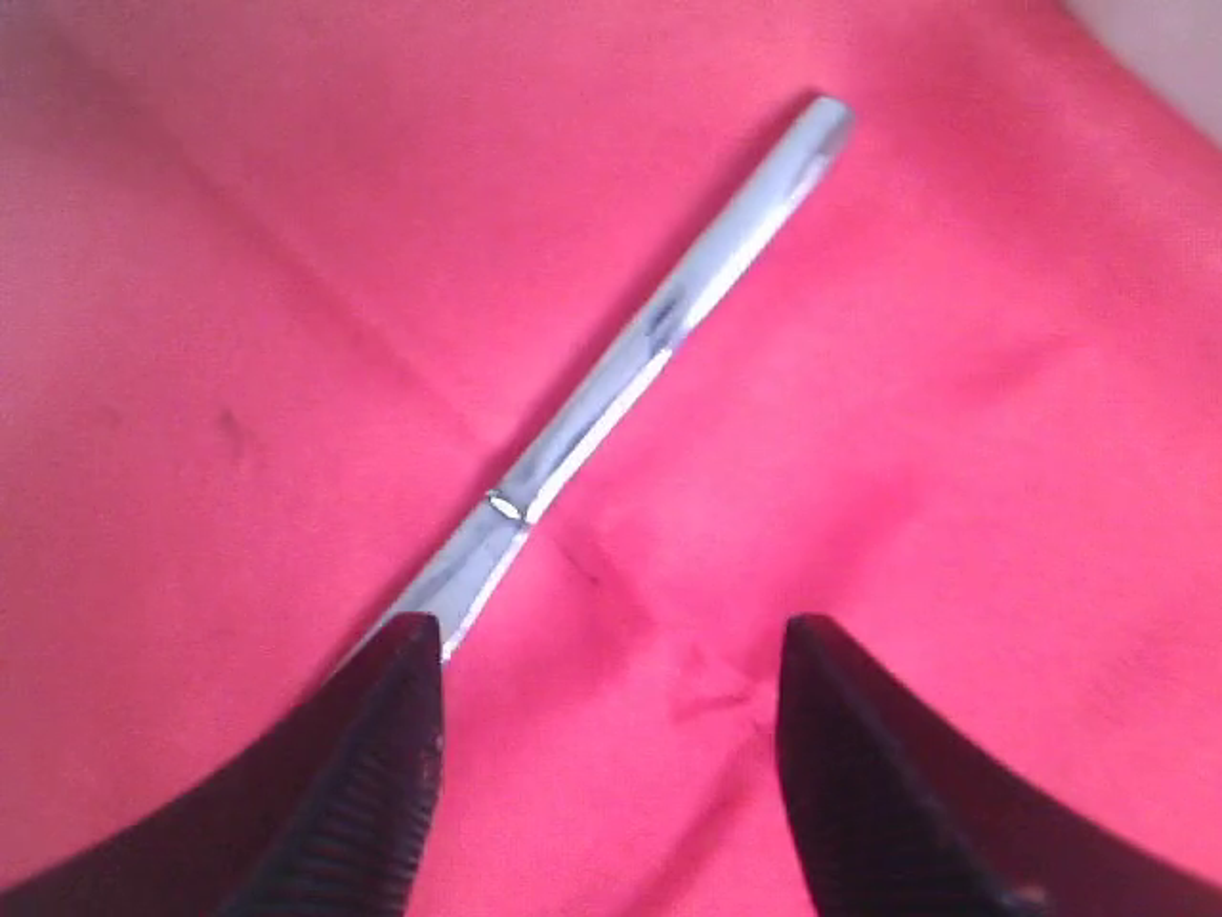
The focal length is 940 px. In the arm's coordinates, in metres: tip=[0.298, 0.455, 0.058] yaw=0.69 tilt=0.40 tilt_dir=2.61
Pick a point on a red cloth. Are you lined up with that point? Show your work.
Red cloth: pixel (325, 243)
Spot straight below the gripper: (658, 599)
Error right in the picture: about -0.072 m
Error up in the picture: about 0.073 m
Picture right, in the arm's axes = (cos(yaw), sin(yaw)) = (cos(0.69), sin(0.69)) = (0.771, 0.637)
Picture up, in the arm's axes = (-sin(yaw), cos(yaw)) = (-0.637, 0.771)
Move = error right * picture right + error up * picture up = -0.072 * (0.771, 0.637) + 0.073 * (-0.637, 0.771) = (-0.102, 0.010) m
Goal = tip + move = (0.298, 0.455) + (-0.102, 0.010) = (0.196, 0.465) m
Length of the move = sqrt((-0.102)^2 + 0.010^2) = 0.102 m
Lined up (within 0.02 m)? 0.102 >= 0.02, so no
